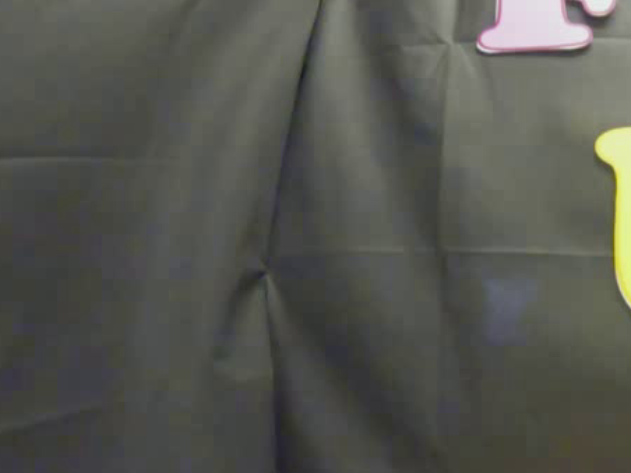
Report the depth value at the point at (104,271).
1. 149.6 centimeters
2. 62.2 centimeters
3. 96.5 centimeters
2. 62.2 centimeters
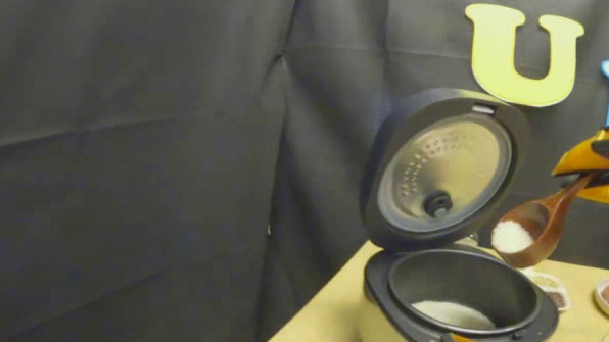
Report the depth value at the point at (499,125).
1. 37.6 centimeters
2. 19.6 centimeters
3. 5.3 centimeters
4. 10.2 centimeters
1. 37.6 centimeters
